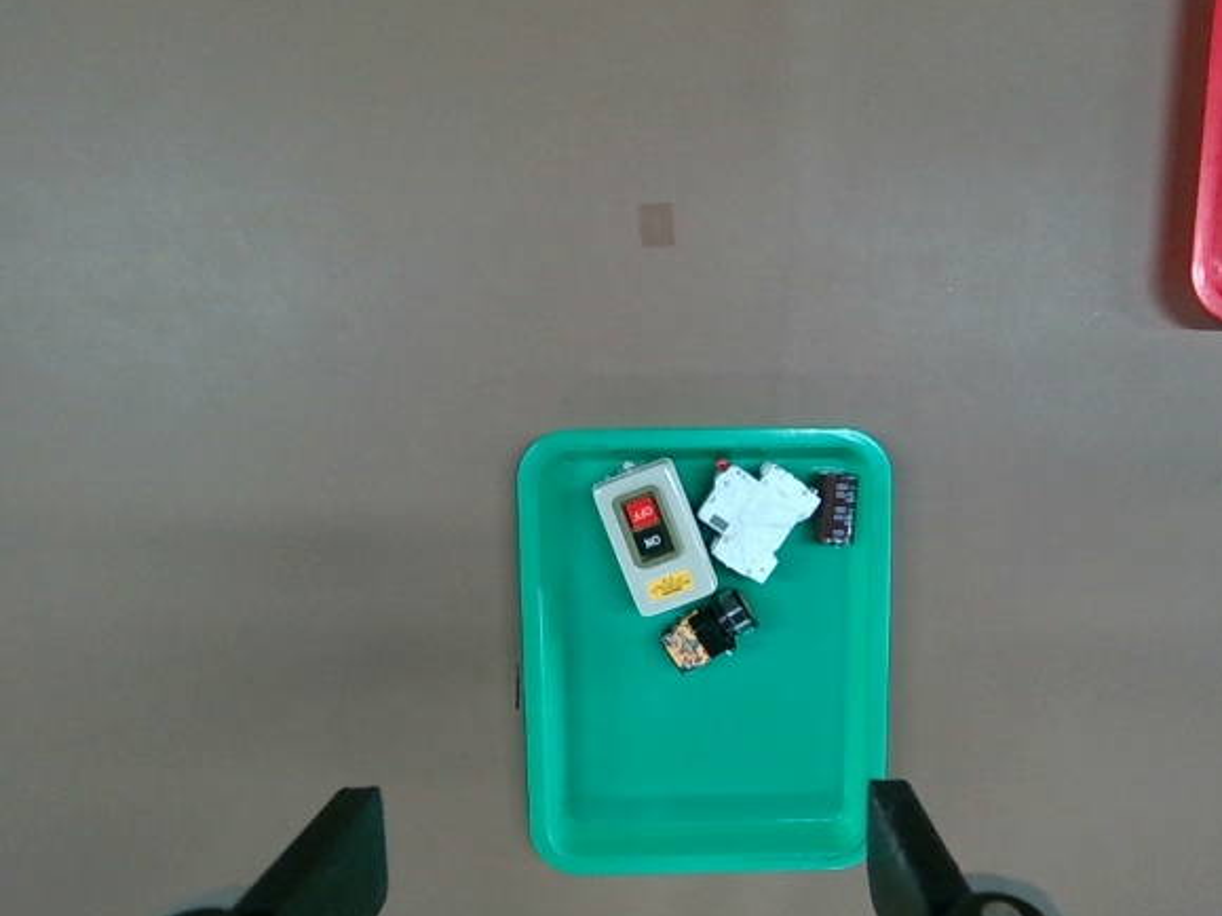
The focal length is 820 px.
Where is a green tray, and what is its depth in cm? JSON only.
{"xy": [733, 765], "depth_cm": 62.7}
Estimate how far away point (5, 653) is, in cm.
60.9
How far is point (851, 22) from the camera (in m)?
0.560
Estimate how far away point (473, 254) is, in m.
0.576
